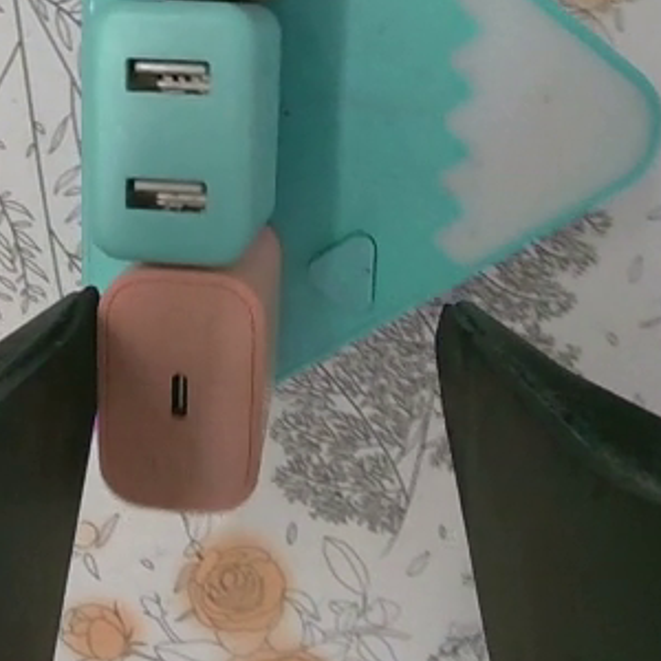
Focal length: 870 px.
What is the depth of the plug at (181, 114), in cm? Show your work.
True size ≈ 4.0 cm
Endpoints: (181, 1), (181, 265)
Apparent size = 265 - 1 = 264 px
Depth = focal length * true size / apparent size = 870 * 4.0 / 264 = 13.2 cm
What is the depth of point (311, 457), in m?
0.230
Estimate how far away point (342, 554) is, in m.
0.237
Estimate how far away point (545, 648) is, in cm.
9.0
